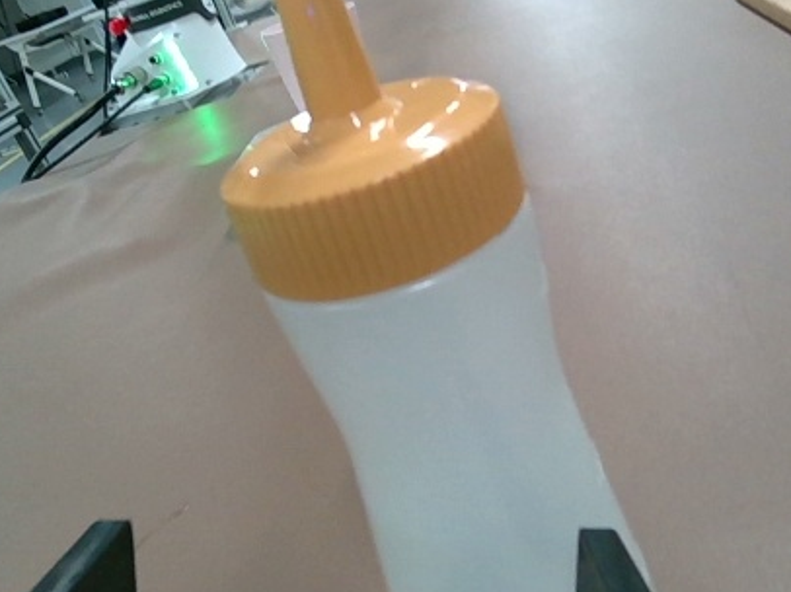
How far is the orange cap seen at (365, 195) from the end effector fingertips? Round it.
Looks like 3 inches.

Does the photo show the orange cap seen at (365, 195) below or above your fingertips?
The orange cap seen at (365, 195) appears above the fingertips in the photo.

